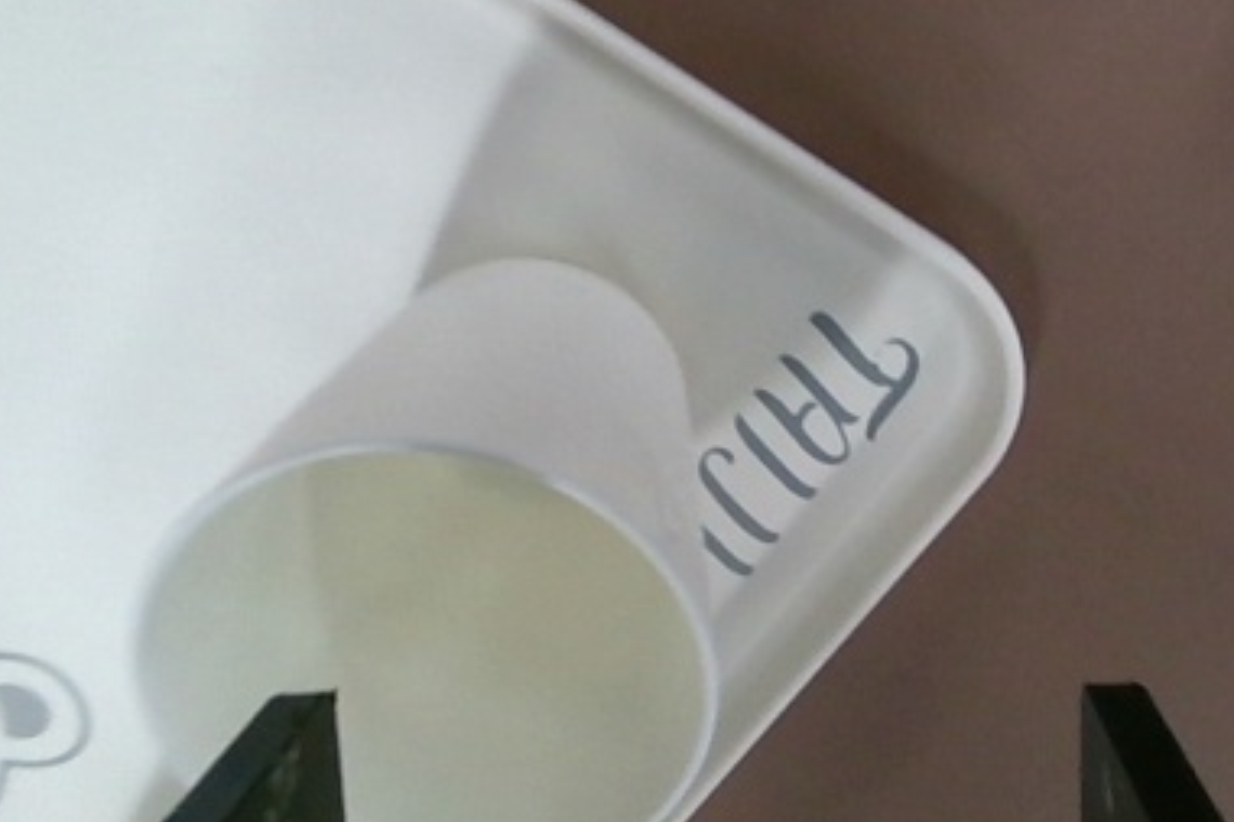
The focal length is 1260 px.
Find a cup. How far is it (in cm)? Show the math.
Location: (566, 739)
Endpoints: (289, 417), (670, 807)
Apparent size = √((670 − 289)² + (807 − 417)²) = 545 px
Actual size ≈ 7.3 cm
Depth = focal length × actual size ÷ apparent size = 1260 × 7.3 ÷ 545 = 16.9 cm
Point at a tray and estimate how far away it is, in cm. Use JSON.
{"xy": [131, 95], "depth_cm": 22.1}
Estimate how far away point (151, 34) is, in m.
0.217
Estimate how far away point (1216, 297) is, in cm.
24.0
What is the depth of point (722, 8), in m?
0.219
